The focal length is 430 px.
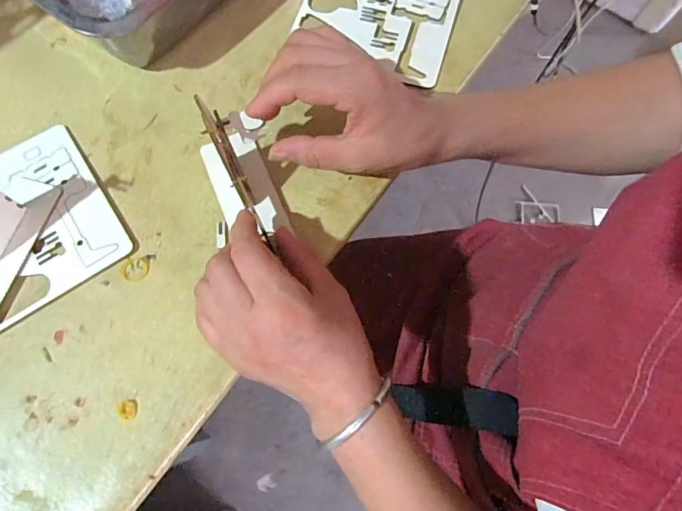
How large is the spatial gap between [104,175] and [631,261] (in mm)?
382

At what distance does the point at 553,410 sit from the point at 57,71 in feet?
1.573

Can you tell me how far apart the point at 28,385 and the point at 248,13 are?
376 millimetres

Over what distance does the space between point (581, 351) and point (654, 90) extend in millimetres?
211

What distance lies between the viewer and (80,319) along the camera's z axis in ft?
1.039

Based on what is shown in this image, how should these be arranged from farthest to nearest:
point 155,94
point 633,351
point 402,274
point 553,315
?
1. point 402,274
2. point 155,94
3. point 553,315
4. point 633,351

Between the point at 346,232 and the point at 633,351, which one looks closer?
the point at 633,351

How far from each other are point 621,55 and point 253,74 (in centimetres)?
146.8

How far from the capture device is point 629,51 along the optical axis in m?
1.388

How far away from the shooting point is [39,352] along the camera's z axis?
1.015 ft

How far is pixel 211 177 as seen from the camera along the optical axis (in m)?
0.352

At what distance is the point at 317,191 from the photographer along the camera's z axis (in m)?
0.352

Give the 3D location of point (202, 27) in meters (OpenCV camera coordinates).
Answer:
(-0.132, -0.216, 0.409)

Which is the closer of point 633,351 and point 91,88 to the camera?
point 633,351

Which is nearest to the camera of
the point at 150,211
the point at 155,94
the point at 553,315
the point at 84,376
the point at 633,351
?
the point at 633,351

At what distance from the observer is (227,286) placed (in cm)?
26.8

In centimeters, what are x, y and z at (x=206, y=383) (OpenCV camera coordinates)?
(-9.3, 8.9, 29.7)

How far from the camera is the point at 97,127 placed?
1.225 feet

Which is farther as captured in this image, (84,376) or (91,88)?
(91,88)

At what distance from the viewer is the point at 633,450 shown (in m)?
0.193

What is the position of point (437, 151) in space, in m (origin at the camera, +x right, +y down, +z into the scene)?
(0.070, -0.076, 0.317)

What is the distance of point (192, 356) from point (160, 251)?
0.090 metres

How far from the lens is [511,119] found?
12.51 inches
